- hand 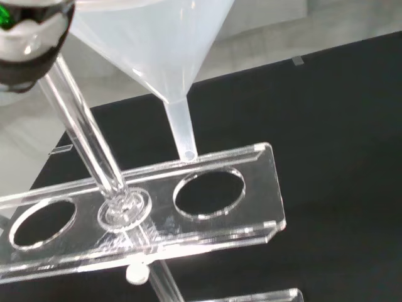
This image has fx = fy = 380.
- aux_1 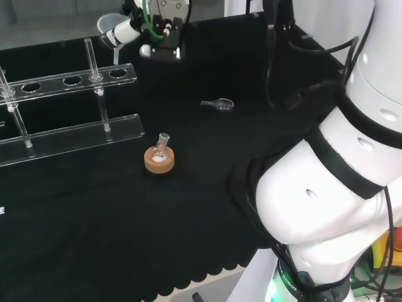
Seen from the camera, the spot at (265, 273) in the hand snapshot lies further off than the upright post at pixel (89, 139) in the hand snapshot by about nineteen centimetres.
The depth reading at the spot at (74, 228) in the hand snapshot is twenty-four centimetres.
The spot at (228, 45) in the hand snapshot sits eighty-nine centimetres from the camera.
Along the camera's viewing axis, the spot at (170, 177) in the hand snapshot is twenty-six centimetres out.
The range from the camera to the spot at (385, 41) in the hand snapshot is seventy-five centimetres.
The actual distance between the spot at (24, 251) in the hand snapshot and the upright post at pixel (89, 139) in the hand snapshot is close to nine centimetres.
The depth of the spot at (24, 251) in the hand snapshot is twenty-four centimetres.
